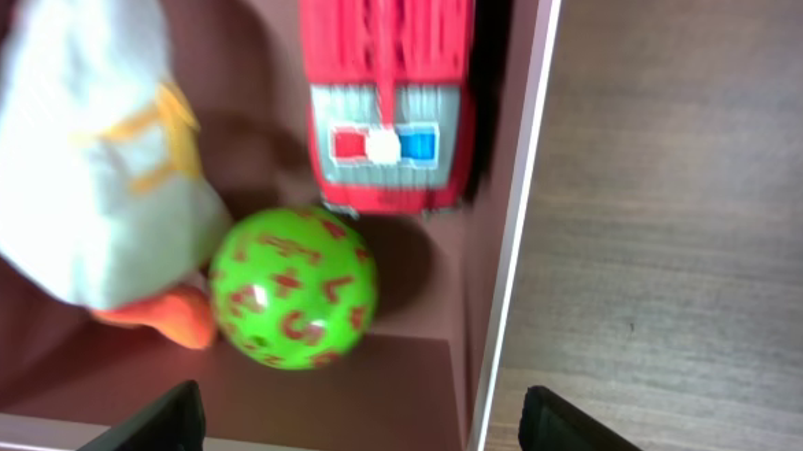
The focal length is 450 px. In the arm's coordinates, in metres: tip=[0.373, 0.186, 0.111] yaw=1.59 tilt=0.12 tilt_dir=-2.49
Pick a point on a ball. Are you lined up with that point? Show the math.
Ball: pixel (293, 270)
Where the gripper would land: (389, 233)
Gap right in the picture ≈ -0.030 m
Gap up in the picture ≈ 0.006 m, after correcting for the viewing angle (in raw pixels, the point is below the landing spot)
Picture right, in the arm's axes = (cos(yaw), sin(yaw)) = (cos(1.59), sin(1.59)) = (-0.019, 1.000)
Picture up, in the arm's axes = (-sin(yaw), cos(yaw)) = (-1.000, -0.019)
Move = gap right × picture right + gap up × picture up = -0.030 × (-0.019, 1.000) + 0.006 × (-1.000, -0.019) = (-0.005, -0.030) m
New position = tip + move = (0.373, 0.186) + (-0.005, -0.030) = (0.368, 0.156) m
Distance to move = √((-0.005)² + (-0.030)²) = 0.030 m
Lined up (within 0.02 m)? 0.030 ≥ 0.02, so no
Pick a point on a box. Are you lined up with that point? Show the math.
Box: pixel (372, 421)
Where the gripper would land: (389, 233)
Gap right in the picture ≈ -0.004 m
Gap up in the picture ≈ -0.054 m
Picture right, in the arm's axes = (cos(yaw), sin(yaw)) = (cos(1.59), sin(1.59)) = (-0.019, 1.000)
Picture up, in the arm's axes = (-sin(yaw), cos(yaw)) = (-1.000, -0.019)
Move = gap right × picture right + gap up × picture up = -0.004 × (-0.019, 1.000) + (-0.054) × (-1.000, -0.019) = (0.054, -0.003) m
New position = tip + move = (0.373, 0.186) + (0.054, -0.003) = (0.427, 0.183) m
Distance to move = √(0.054² + (-0.003)²) = 0.054 m
Lined up (within 0.02 m)? 0.054 ≥ 0.02, so no
